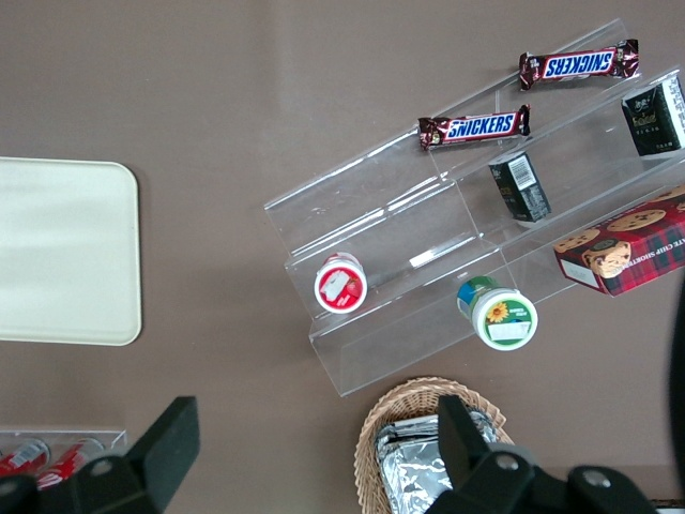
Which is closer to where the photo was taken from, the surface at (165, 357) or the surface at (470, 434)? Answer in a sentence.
The closer one is the surface at (470, 434).

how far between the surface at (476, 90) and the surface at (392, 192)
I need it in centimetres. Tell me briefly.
About 16.6 centimeters, straight-line.

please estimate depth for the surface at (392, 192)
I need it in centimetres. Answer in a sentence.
I'd estimate 56.2 centimeters.

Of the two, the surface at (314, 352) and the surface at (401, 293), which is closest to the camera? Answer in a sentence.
It looks like the surface at (401, 293) is nearer.

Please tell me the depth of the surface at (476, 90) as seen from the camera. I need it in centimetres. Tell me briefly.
Roughly 54.2 centimeters from the viewpoint.

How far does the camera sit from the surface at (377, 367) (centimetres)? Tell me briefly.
About 52.2 centimeters.

